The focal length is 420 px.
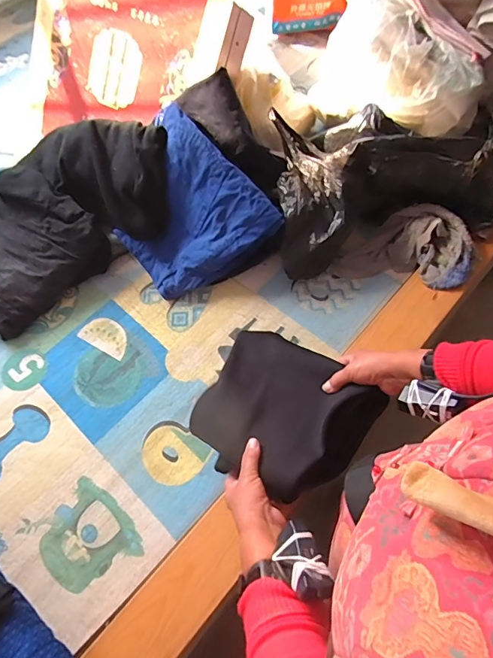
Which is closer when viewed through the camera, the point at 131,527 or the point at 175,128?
the point at 131,527

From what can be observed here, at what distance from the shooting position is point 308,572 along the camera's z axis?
405mm

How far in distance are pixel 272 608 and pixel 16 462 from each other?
515mm

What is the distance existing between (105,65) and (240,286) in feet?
1.84

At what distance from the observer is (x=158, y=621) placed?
57.7 centimetres

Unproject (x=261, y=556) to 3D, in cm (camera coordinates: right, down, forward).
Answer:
(1.7, 24.1, 46.6)

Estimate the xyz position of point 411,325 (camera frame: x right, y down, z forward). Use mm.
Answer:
(300, -9, 765)

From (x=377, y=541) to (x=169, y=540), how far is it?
1.401 feet

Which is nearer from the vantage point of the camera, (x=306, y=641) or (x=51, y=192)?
(x=306, y=641)

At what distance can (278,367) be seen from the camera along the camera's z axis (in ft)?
2.21

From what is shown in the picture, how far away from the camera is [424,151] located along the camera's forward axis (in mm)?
751

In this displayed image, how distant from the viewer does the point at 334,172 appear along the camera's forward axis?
0.76 m

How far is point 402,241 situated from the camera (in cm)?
82.3

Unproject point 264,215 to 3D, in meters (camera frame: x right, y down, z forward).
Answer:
(0.032, -0.204, 0.744)

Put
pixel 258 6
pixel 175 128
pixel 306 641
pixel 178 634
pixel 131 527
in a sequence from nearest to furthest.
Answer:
pixel 306 641 → pixel 178 634 → pixel 131 527 → pixel 175 128 → pixel 258 6

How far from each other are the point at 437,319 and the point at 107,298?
63.4cm

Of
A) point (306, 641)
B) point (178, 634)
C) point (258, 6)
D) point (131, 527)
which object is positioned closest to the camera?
point (306, 641)

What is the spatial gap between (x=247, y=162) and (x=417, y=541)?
0.69 m

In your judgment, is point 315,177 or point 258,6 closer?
point 315,177

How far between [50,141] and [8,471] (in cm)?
63.7

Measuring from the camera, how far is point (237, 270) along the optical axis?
33.21 inches

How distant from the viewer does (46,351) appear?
0.81 metres

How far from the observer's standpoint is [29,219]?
0.82 m
